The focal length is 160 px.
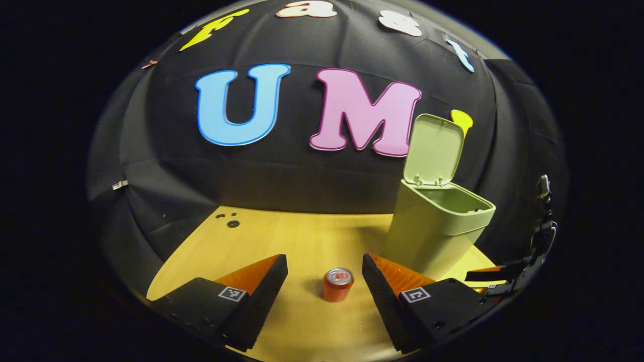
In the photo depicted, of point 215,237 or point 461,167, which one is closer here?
point 215,237

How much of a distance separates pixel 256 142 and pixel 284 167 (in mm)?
134

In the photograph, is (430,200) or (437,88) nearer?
(430,200)

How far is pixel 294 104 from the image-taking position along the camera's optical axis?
0.42 meters

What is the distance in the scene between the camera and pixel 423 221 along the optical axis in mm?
243

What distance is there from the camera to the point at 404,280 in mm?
92

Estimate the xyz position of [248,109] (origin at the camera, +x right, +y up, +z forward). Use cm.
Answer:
(-22.7, 26.3, 40.1)

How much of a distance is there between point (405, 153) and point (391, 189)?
171 millimetres

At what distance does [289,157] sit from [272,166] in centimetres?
6.8

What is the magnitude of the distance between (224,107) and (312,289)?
645mm

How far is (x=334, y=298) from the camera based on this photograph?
27.2cm

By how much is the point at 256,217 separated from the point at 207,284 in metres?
0.59

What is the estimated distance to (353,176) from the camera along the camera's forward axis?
55.7 cm

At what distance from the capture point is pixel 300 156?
1.650 feet

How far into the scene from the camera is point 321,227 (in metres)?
0.60

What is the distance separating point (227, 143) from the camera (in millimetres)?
441

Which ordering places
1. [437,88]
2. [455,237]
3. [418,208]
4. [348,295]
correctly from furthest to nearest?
[437,88] > [348,295] > [418,208] > [455,237]

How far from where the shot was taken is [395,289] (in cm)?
8.2

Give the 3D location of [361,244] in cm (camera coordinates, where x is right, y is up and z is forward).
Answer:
(13.5, -23.1, 51.4)

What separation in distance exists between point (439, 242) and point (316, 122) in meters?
0.46

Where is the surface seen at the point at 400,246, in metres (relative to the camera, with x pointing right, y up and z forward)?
(0.182, -0.162, 0.324)

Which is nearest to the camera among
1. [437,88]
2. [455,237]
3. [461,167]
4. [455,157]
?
[455,237]
